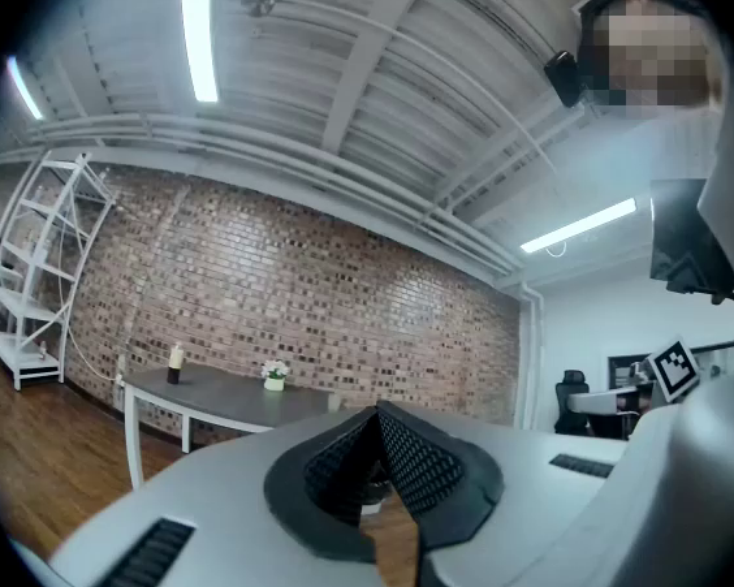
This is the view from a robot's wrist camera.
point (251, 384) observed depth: 1.2m.
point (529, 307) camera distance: 2.8m.
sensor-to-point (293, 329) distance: 1.6m.
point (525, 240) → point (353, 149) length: 2.6m.
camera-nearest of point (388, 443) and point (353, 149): Point (388, 443).
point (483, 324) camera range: 2.4m.
